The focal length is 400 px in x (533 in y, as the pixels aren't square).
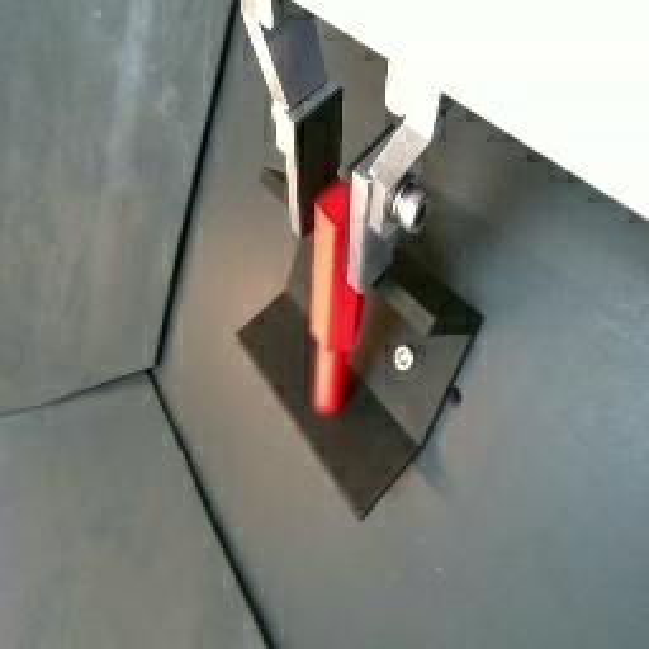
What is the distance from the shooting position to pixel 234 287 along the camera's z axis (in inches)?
12.64

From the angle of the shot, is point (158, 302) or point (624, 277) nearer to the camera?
point (624, 277)

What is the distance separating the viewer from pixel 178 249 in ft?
1.27

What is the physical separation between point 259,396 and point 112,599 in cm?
18.2

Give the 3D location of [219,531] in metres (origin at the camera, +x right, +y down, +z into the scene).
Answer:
(-0.085, 0.134, 0.339)

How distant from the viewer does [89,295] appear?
15.53 inches

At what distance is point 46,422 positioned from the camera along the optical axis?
0.43 metres

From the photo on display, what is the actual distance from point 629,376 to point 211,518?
1.013 feet

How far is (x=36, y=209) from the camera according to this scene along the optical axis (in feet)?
1.23

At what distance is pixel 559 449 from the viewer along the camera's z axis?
0.16 metres

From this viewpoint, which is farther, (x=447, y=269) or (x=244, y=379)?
(x=244, y=379)

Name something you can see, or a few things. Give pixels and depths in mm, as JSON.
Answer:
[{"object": "fixture", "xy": [368, 417], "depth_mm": 210}]

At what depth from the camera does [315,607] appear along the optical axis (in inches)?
10.18

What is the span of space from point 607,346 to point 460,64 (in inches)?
4.89

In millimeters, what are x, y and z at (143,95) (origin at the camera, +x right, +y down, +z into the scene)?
(-148, -146, 334)

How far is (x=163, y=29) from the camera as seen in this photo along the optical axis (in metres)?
0.32

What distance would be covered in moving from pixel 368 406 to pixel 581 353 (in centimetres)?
9.9

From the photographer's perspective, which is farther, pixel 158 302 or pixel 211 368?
pixel 158 302
